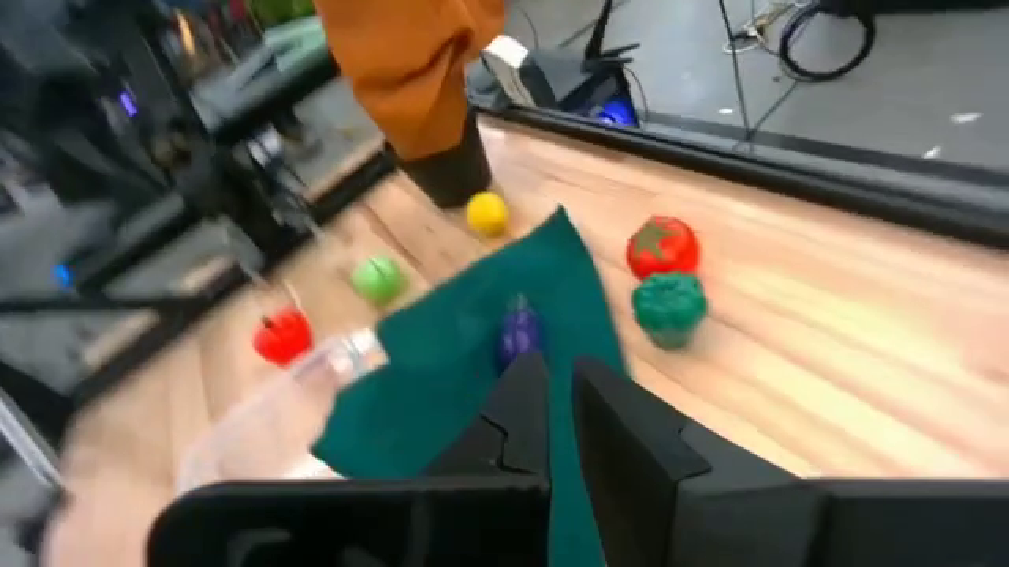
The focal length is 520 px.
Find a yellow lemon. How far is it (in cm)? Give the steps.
Position in the image: (484, 207)
Endpoints: (465, 214), (508, 214)
Apparent size = 508 - 465 = 43 px
Physical size ~ 4.6 cm
Distance from the camera = focal length * physical size / apparent size = 520 * 4.6 / 43 = 55.6 cm
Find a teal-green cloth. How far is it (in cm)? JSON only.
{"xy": [407, 407], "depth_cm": 32.3}
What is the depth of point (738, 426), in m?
0.31
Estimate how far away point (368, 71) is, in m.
0.37
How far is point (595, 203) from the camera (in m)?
0.52
